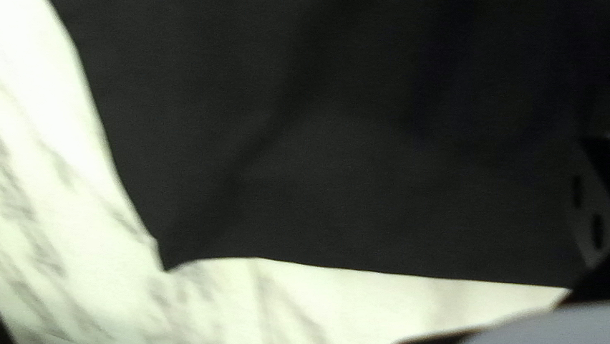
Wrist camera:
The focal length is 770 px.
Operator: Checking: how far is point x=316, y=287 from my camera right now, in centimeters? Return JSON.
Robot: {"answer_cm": 47.9}
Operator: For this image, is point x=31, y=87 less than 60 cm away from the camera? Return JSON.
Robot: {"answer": true}
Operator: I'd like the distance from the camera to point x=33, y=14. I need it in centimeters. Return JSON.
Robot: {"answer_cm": 41.1}
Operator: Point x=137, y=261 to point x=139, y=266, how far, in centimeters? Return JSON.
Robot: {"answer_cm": 0.6}
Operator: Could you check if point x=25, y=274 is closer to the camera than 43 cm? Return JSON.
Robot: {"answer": false}
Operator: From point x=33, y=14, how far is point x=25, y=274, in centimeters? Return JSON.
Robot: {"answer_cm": 28.6}
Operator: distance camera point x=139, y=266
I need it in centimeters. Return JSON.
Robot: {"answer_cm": 55.0}
